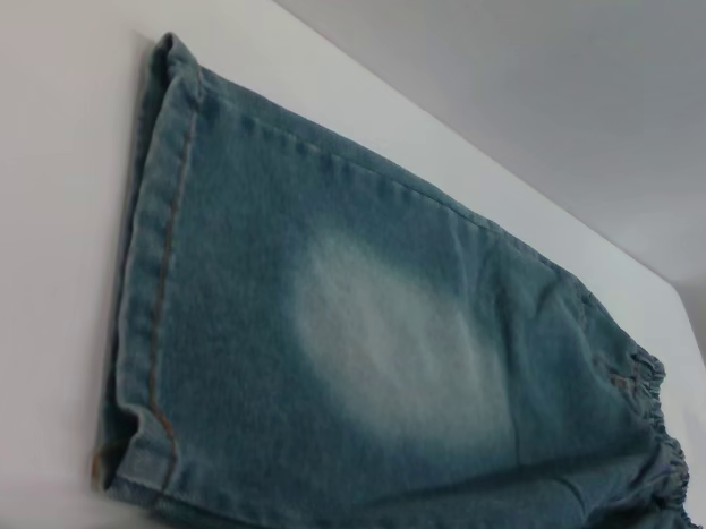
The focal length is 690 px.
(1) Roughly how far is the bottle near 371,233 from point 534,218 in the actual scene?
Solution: I can't tell, because I don't see any bottle.
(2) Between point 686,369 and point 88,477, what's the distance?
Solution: The distance from point 686,369 to point 88,477 is 68.6 cm.
